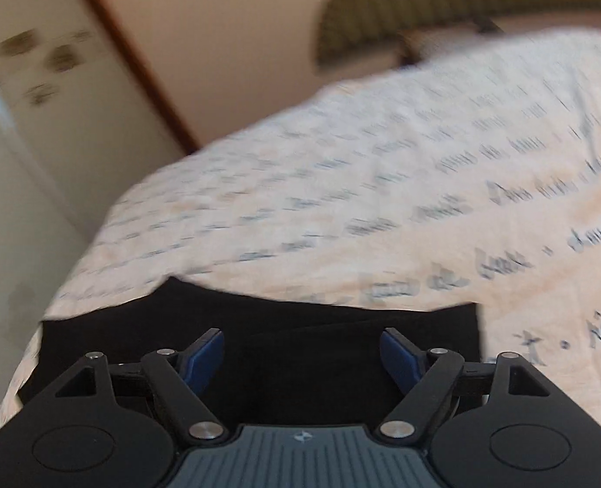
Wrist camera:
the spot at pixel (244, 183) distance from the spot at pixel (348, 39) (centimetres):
103.2
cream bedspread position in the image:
(437, 211)
